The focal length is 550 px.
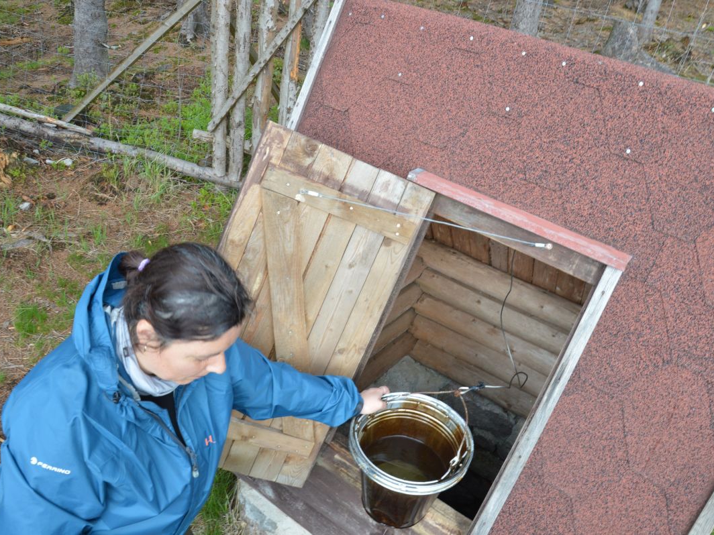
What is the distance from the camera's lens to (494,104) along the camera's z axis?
257 cm

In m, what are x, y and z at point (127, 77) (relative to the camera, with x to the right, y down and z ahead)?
(-2.86, -2.37, 6.80)

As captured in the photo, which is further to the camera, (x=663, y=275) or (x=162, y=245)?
(x=162, y=245)

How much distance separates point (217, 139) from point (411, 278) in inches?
83.9

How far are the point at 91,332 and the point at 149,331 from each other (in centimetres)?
22

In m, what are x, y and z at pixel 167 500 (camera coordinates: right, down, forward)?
(-0.66, 0.81, 1.89)

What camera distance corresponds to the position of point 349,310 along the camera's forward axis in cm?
268

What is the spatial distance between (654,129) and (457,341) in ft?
9.91

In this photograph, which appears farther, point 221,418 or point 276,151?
point 276,151

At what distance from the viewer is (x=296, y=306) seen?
2.68 meters

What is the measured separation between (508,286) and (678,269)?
83.7 inches

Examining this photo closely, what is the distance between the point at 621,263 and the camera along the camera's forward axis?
2.23 m

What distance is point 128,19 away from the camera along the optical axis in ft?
29.4

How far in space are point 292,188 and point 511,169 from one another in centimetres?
101

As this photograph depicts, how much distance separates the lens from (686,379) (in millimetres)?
2237

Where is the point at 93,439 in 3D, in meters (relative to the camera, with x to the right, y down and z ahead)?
(-0.81, 0.53, 1.67)

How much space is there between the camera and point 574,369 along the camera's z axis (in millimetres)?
2368

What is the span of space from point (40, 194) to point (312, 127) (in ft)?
11.1

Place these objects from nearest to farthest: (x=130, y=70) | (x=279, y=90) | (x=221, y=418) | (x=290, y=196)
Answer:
(x=221, y=418) < (x=290, y=196) < (x=279, y=90) < (x=130, y=70)

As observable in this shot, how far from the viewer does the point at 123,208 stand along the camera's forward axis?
16.7ft

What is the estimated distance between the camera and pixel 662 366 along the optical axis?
227 cm

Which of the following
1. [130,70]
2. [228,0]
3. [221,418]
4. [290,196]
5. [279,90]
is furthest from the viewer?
[130,70]
